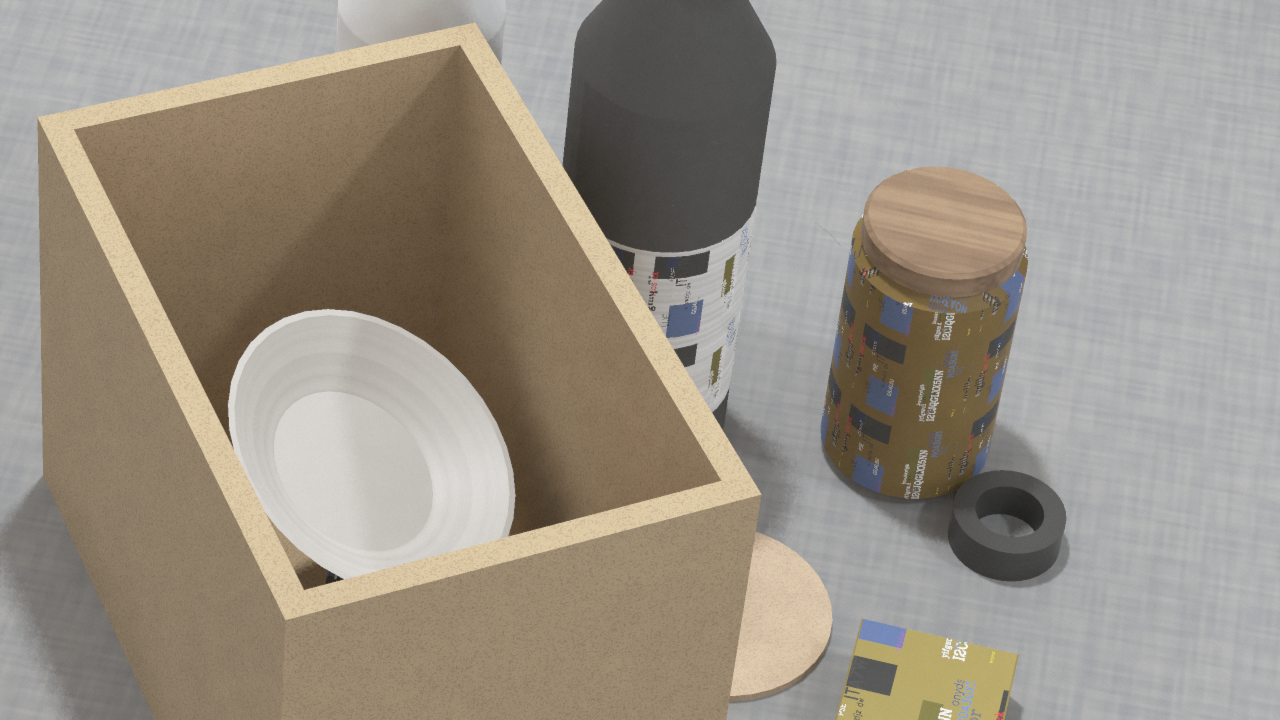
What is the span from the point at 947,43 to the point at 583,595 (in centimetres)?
63.4

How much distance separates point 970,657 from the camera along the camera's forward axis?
1.899 meters

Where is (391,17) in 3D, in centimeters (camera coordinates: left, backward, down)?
(11.1, -190.8, -15.2)

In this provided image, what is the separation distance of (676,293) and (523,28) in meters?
0.356

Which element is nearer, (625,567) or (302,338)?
(625,567)

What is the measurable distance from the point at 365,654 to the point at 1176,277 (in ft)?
2.029

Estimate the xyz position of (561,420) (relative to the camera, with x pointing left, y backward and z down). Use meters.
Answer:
(0.034, -1.860, 0.026)

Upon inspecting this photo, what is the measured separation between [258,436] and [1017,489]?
377 mm

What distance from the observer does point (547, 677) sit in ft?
5.639

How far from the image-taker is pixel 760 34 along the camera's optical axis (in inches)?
72.74

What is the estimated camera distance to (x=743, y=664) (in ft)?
6.291

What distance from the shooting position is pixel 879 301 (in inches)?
75.67

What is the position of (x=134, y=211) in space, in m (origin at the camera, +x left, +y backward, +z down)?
(0.219, -1.858, -0.064)

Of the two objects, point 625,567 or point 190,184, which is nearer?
point 625,567

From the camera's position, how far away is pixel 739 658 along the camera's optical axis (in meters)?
1.920

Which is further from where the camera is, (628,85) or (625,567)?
(628,85)

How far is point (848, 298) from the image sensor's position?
6.391 ft

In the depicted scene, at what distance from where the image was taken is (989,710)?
6.161 feet

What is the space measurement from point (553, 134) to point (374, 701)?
544 mm

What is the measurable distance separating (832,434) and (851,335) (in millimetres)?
67

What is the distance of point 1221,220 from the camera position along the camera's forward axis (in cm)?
216.1
